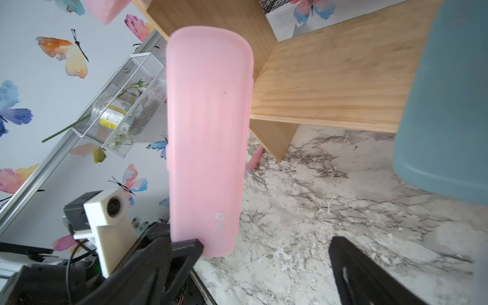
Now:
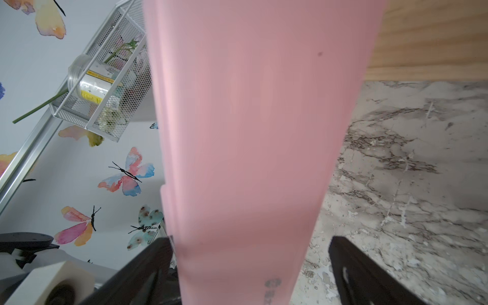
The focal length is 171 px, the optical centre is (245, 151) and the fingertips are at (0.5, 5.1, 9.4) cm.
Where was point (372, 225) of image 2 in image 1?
[311, 216]
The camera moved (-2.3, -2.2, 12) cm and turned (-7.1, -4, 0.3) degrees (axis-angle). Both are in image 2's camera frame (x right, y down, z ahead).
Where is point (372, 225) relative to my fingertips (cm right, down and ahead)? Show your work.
In image 1: (311, 216)
Lens distortion: small
Without the rotation = (311, 216) rotated by (7.1, 4, -0.3) degrees = (323, 194)
Shift in x = 323 − 372 = -49 px
Pixels from centre = 323 − 245 = 78 px
Depth = (focal length × move right − pixels from centre × move ahead) / shift = (171 × (-2.3) − 78 × 12) / (-49) = (-393.3 − 936) / (-49) = -1329.3 / (-49) = 27.1 cm
Right of the camera ≈ 20.3 cm
Down from the camera ≈ 11.0 cm
From the fingertips = (right, down, depth) − fingertips = (20.3, 11.0, 27.1) − (0.5, 5.1, 9.4) = (19.8, 5.9, 17.7) cm
Between the fingers? no
